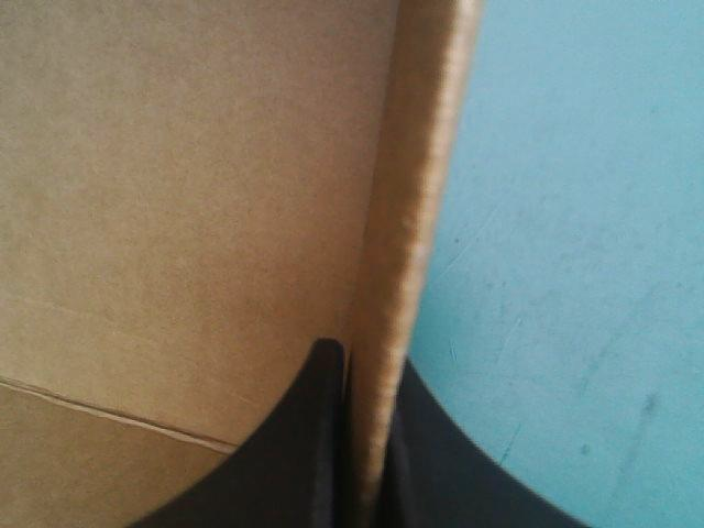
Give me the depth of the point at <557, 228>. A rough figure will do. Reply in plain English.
I'd estimate 10 in.

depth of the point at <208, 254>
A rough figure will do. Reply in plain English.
Around 8 in.

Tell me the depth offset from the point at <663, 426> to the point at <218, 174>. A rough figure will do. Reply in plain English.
About -3 in.

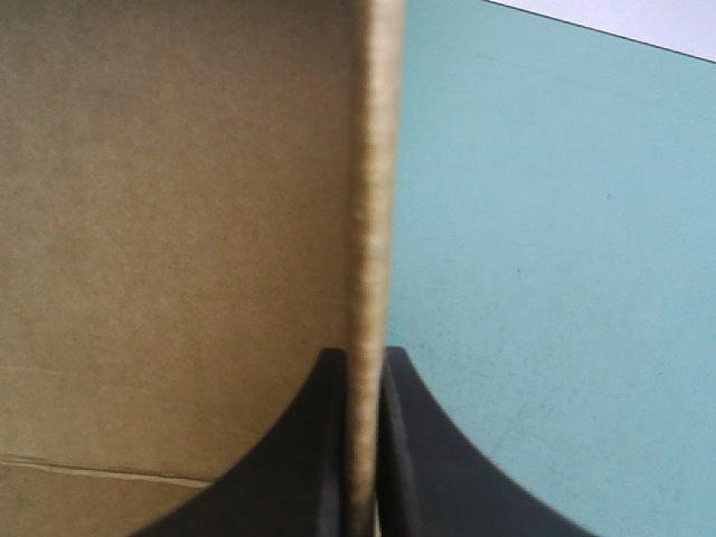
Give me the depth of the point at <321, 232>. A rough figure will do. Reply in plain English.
I'd estimate 7 in.

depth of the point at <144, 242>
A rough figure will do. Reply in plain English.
Around 7 in.

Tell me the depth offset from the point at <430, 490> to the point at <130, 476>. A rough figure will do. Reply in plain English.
About 5 in.

